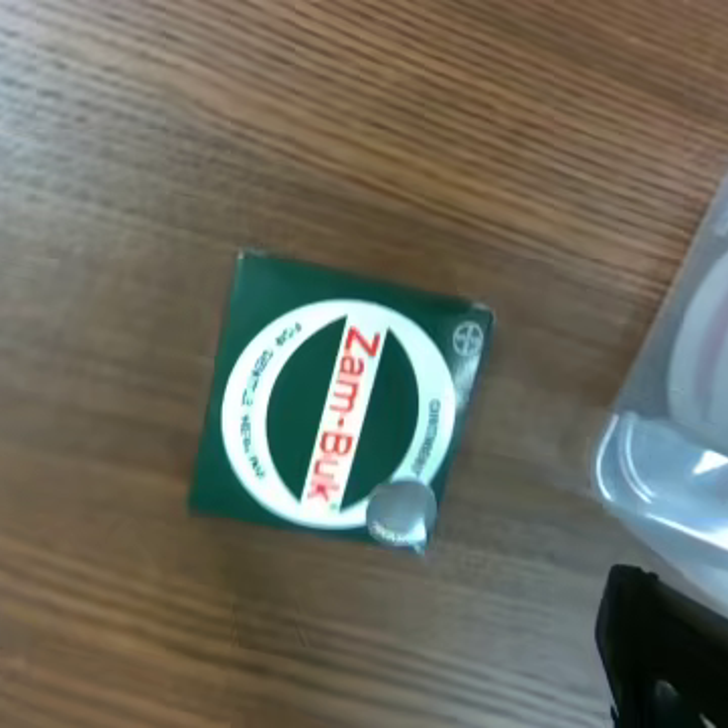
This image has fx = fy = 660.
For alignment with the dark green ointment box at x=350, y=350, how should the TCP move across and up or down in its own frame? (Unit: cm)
1.3 cm right; 0.9 cm up.
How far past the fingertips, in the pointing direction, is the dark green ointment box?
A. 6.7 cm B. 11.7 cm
A. 6.7 cm
